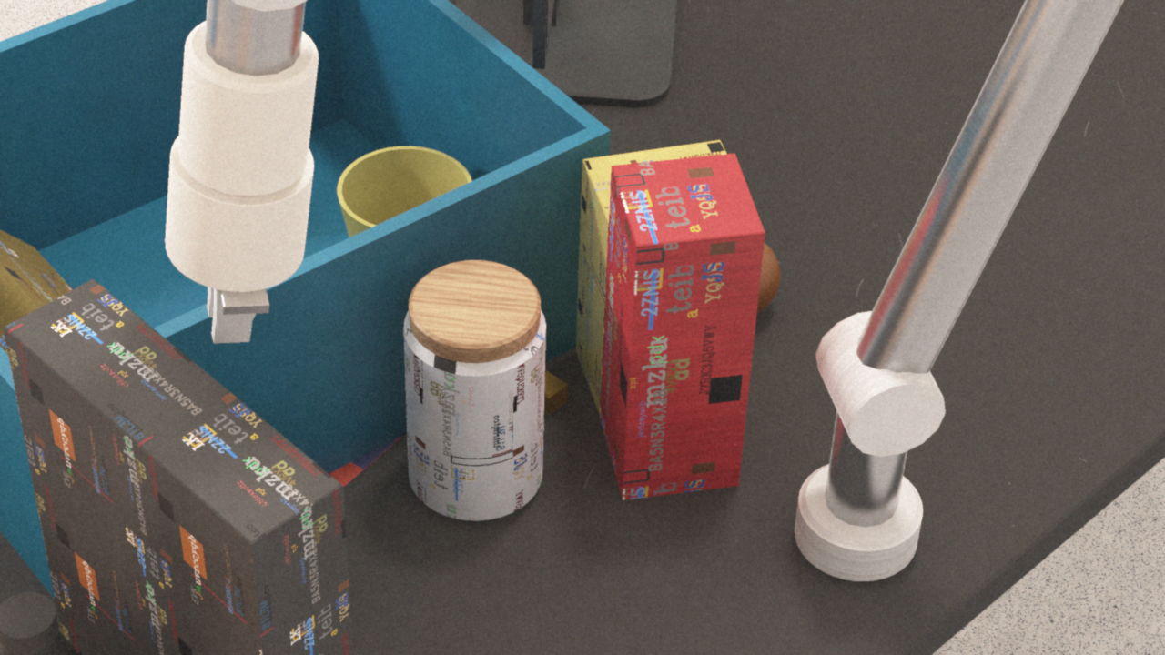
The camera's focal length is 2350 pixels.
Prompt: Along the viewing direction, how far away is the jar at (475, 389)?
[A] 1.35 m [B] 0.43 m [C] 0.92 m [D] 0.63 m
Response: [A]

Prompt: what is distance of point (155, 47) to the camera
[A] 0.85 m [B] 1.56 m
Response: [B]

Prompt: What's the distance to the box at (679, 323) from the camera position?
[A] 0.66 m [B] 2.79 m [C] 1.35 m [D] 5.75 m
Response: [C]

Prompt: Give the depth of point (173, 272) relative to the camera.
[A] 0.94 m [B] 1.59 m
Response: [B]

